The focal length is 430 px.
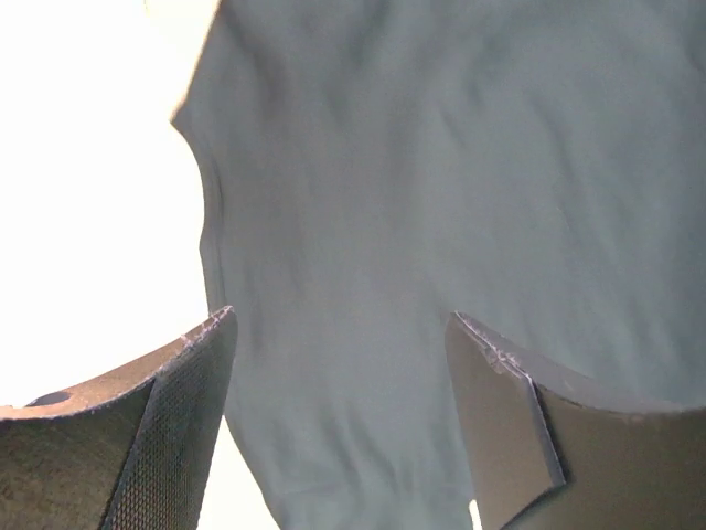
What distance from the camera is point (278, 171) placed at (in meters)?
0.316

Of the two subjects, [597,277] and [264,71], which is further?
[597,277]

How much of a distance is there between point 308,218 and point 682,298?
0.993 ft

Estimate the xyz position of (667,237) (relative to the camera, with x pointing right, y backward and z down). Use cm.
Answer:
(24.2, -33.1, -2.3)

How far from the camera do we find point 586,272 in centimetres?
33.5

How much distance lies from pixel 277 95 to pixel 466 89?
0.439ft

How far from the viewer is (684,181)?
0.322 m

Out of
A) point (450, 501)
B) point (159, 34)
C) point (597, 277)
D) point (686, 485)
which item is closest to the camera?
point (686, 485)

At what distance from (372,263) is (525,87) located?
6.59 inches

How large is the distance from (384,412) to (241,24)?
1.021 ft

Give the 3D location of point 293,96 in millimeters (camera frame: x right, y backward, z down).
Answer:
(-43, -305, -121)

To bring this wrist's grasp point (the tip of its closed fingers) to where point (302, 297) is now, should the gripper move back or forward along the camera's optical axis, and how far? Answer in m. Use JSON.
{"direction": "forward", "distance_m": 0.187}

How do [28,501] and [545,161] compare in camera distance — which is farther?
[545,161]

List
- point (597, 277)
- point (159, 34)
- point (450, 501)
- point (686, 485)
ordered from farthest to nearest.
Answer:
point (450, 501), point (597, 277), point (159, 34), point (686, 485)

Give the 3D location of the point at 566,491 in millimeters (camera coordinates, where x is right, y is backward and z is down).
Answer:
(35, -70, 37)

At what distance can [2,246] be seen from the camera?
0.324 m

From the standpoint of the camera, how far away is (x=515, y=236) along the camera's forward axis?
1.078 ft

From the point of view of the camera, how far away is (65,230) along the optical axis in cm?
32.2

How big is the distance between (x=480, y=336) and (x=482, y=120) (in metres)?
0.236

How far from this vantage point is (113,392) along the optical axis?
79 mm

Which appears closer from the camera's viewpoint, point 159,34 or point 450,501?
point 159,34

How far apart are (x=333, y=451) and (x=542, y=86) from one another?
0.328 m

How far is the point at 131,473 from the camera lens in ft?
0.248

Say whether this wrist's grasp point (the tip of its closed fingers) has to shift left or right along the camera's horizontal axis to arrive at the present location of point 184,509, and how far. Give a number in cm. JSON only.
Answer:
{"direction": "left", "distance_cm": 3.6}

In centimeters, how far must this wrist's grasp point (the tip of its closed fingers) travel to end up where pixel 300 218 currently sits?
18.6

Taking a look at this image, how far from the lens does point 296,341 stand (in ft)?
1.130

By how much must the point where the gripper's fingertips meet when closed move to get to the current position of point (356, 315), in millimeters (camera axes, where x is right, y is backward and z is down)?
(6, -191, 19)
